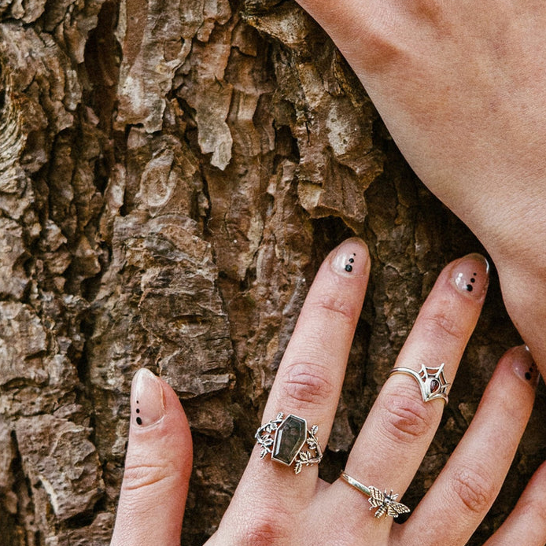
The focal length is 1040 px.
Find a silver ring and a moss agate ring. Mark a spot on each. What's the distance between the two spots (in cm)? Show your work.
Silver ring: at (377, 498), depth ≈ 29.0 cm
Moss agate ring: at (289, 441), depth ≈ 28.5 cm
Gap in the image plane ≈ 2.9 cm
Depth gap = 29.0 - 28.5 = 0.5 cm
Total distance = sqrt(gap in the image plane^2 + depth gap^2) = sqrt(2.9^2 + 0.5^2) = 2.9 cm
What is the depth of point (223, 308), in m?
0.314
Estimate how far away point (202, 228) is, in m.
0.315
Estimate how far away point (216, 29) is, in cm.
31.0
